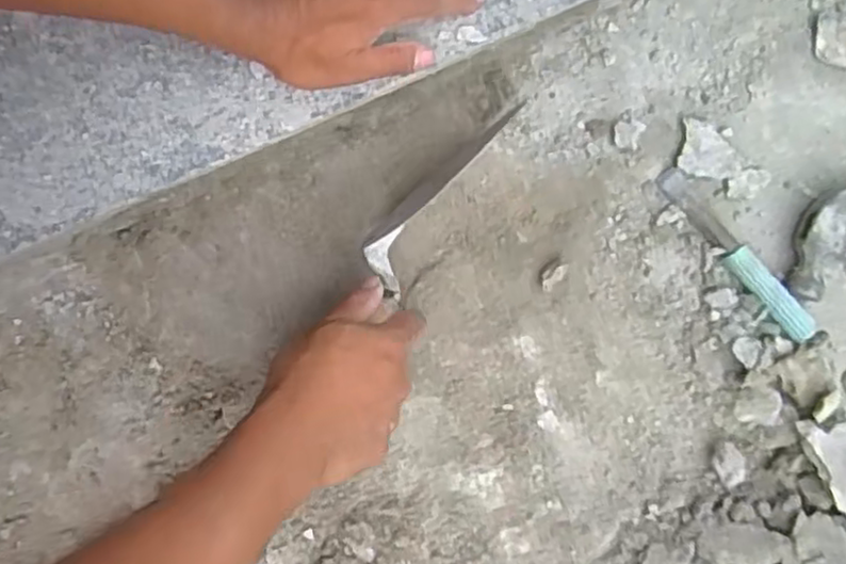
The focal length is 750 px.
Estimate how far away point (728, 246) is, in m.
0.554
